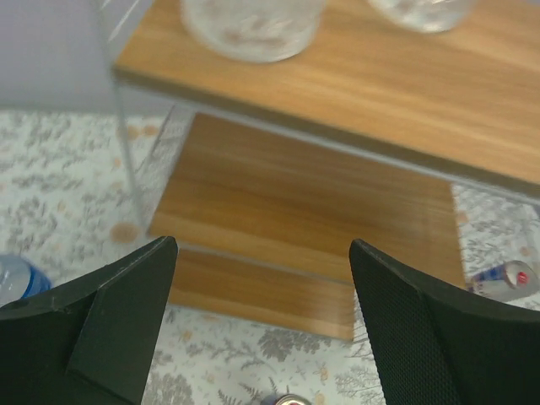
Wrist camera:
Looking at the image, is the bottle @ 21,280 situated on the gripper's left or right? left
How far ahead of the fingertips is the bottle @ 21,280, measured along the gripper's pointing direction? around 0.059 m
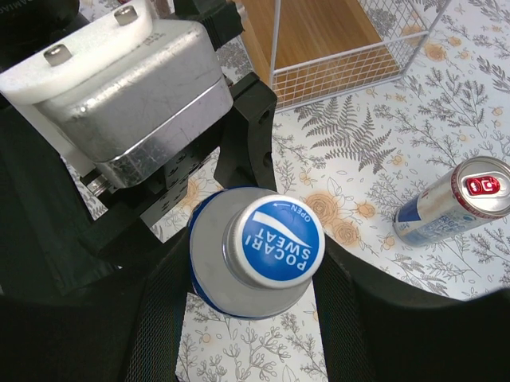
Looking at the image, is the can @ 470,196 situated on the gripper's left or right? right
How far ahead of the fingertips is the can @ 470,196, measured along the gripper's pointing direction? around 0.075 m
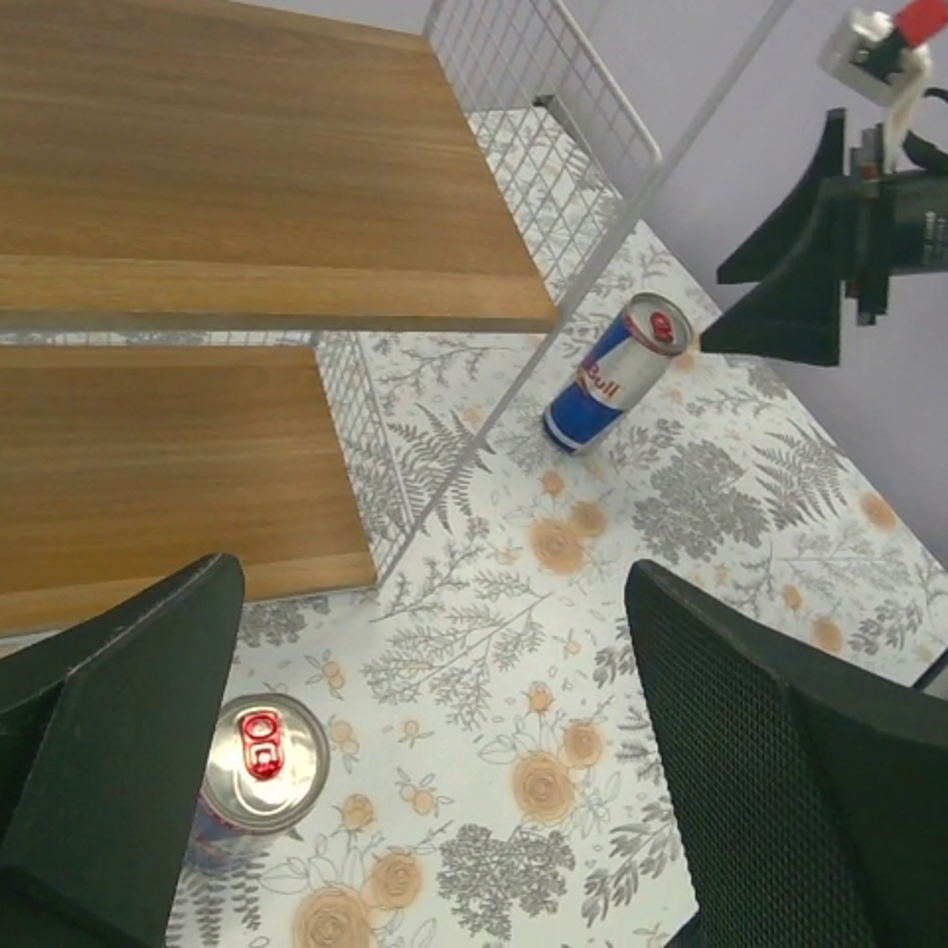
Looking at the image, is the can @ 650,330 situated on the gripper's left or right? right
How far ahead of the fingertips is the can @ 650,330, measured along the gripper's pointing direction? around 0.331 m
